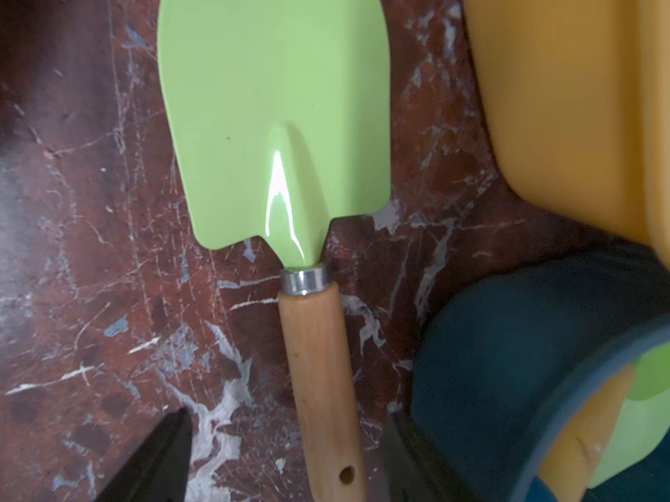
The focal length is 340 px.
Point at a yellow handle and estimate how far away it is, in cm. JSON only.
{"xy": [314, 328], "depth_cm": 11.6}
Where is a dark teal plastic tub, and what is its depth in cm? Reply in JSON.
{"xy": [530, 339], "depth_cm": 11.3}
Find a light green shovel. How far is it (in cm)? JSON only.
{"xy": [274, 48], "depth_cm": 10.6}
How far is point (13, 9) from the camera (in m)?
0.09
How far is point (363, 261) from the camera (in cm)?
14.2
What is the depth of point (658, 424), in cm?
21.8
